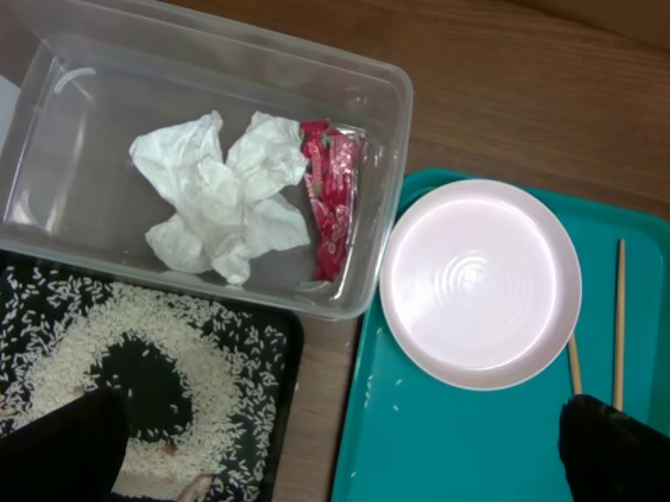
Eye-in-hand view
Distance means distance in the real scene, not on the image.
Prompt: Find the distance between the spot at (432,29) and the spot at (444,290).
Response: 25.5cm

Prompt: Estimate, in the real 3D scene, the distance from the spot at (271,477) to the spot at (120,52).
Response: 38.6cm

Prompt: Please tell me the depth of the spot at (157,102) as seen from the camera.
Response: 40.4cm

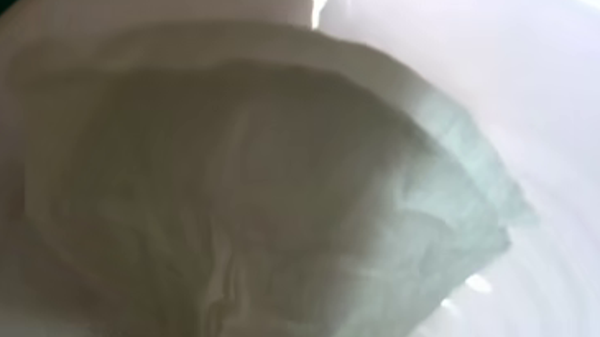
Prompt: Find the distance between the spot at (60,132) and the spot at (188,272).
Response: 3.2cm

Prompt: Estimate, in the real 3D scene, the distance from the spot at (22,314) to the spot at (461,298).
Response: 8.0cm

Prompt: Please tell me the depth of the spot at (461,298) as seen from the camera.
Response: 10.2cm

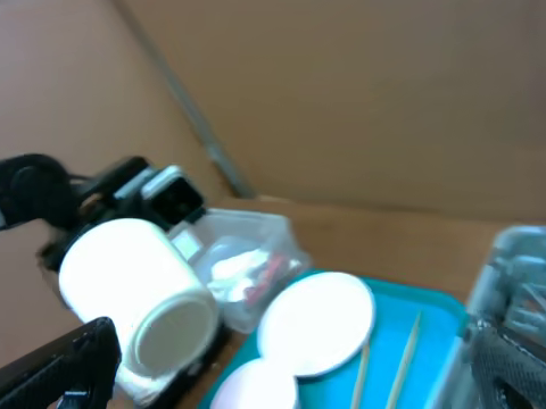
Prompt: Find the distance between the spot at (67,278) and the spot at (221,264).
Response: 57.1cm

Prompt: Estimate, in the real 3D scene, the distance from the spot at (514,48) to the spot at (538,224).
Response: 27.0cm

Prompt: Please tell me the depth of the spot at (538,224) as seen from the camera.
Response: 52.4cm

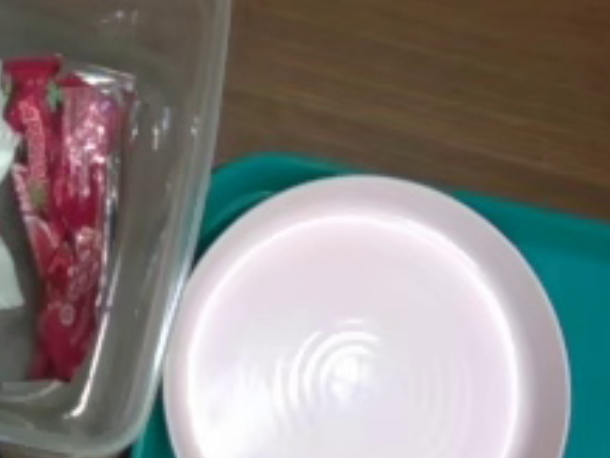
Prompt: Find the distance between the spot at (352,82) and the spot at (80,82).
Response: 13.9cm

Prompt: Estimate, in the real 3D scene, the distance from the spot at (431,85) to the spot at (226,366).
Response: 17.4cm

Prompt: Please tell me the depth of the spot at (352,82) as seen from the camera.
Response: 46.4cm

